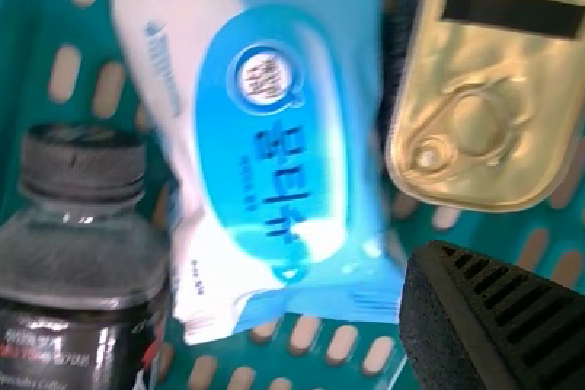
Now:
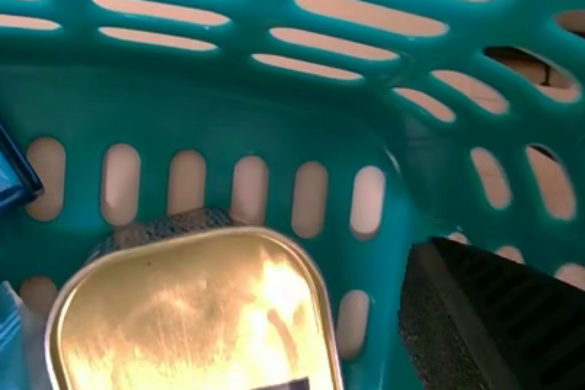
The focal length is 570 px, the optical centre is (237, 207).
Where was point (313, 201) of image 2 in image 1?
out of view
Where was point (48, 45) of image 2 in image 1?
out of view
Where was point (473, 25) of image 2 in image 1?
out of view
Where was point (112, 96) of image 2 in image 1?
out of view
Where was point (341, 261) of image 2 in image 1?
out of view
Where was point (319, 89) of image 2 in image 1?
out of view
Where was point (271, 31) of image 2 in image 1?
out of view
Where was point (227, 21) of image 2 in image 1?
out of view
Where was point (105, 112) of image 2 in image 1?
out of view
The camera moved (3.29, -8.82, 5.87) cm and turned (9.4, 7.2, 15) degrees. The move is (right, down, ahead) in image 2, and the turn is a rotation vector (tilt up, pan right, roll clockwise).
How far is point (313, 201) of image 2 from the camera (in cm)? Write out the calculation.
In image 1: out of view, so can't triangulate
Depth ≈ 16.6 cm
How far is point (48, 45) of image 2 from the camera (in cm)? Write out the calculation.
In image 1: out of view, so can't triangulate
Depth ≈ 13.2 cm
